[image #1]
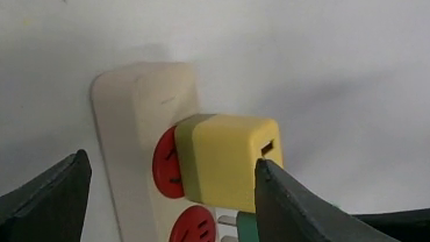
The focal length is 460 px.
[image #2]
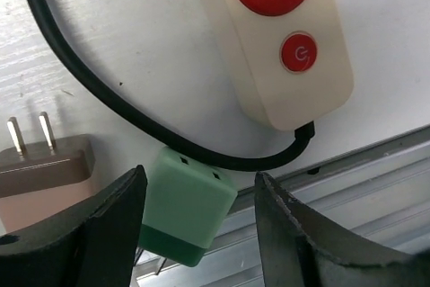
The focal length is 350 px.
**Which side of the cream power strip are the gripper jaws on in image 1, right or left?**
Right

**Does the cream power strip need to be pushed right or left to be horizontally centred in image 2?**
Left

